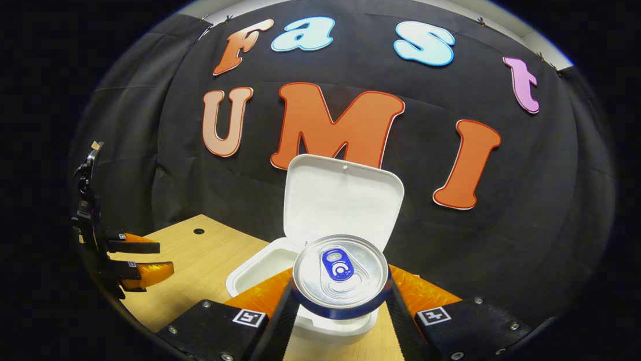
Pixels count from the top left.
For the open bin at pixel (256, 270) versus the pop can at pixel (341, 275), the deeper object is the open bin.
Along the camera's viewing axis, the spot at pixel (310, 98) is 0.451 metres out.
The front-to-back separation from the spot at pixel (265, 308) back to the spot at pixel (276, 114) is 0.424 metres.
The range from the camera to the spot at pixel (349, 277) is 0.102 metres.
